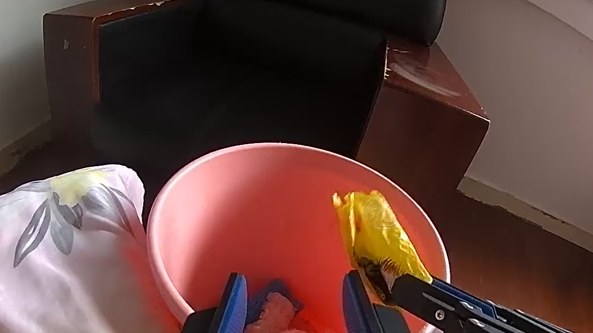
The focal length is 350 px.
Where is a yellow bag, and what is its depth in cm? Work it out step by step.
Position in the image: (379, 245)
Edges: (349, 257), (401, 226)
Span in the image = √((401 − 349)² + (257 − 226)²) = 61 px
Real span ≈ 3.5 cm
Depth = focal length × real span / span in the image = 350 × 3.5 / 61 = 20.1 cm
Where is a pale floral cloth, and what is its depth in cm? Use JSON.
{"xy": [6, 281], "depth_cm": 18.2}
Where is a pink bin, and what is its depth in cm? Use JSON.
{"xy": [250, 210], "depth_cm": 34.3}
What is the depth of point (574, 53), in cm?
85.8
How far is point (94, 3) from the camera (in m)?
0.621
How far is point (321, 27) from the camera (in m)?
0.882
